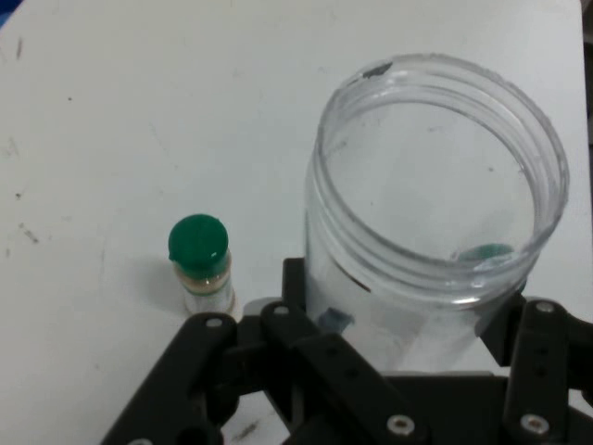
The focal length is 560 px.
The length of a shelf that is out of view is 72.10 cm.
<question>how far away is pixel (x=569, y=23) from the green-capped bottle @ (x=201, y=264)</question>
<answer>approximately 51.5 centimeters</answer>
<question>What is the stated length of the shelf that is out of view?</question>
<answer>The stated length of the shelf is 72.10 cm.</answer>
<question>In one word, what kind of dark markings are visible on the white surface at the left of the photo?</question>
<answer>Scuffs</answer>
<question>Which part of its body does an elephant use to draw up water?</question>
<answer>Its trunk</answer>
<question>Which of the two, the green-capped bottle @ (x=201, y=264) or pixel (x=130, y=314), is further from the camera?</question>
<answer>pixel (x=130, y=314)</answer>
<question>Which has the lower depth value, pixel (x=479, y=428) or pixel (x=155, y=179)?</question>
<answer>pixel (x=479, y=428)</answer>
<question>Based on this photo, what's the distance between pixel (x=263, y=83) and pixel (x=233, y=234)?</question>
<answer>approximately 17.4 centimeters</answer>
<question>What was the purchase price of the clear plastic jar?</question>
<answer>The price of the jar cannot be determined from the photo.</answer>
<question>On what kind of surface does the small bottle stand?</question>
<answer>On a white, flat surface</answer>
